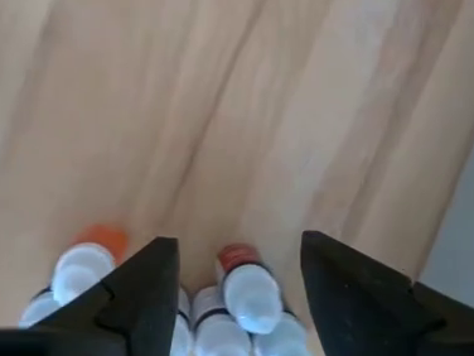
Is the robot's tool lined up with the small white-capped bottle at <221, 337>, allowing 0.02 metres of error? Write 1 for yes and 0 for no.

0

